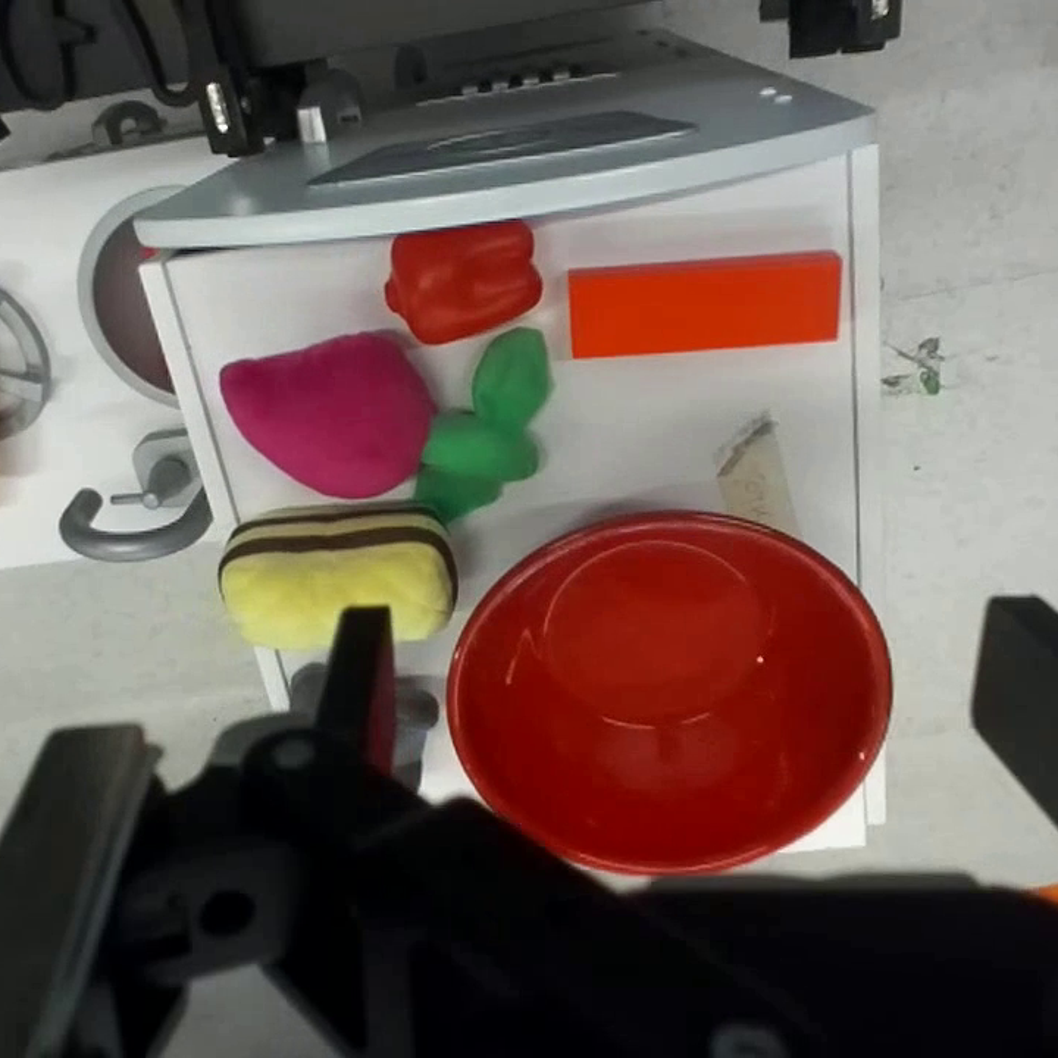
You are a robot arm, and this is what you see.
Prompt: A robot computes the horizontal offset from the orange block at (736, 303) to the red pepper at (462, 284) in image pixels, with x increasing rightward. Is that offset positive or negative?
Response: Negative.

Prompt: To spot the orange block at (736, 303) near the beginning of an edge-to-edge sweep of the photo, should the sweep begin at the right or left edge?
Response: Right.

